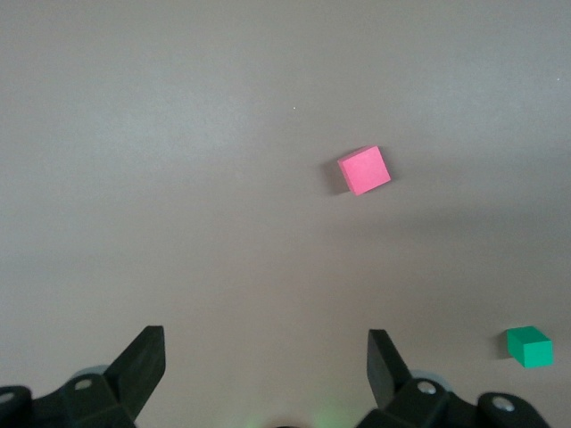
how about the green cube at pixel (529, 346), is it farther than 100 cm from the camera
Write 1 for yes and 0 for no. Answer: 0
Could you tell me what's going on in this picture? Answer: A robot gripper's two black fingers reach in from the bottom edge over a plain greyish surface with a pink cube and a green cube on it.
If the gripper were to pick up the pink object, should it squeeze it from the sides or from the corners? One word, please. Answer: Sides
I'd like the distance from the camera to point (166, 178). (in centimetres) Answer: 60.8
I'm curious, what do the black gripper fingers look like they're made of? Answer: Probably black plastic
Now find how far the green cube at pixel (529, 346) is from the red cube at pixel (365, 170). (in centimetres) Answer: 43.5
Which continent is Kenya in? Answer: Kenya is in Africa.
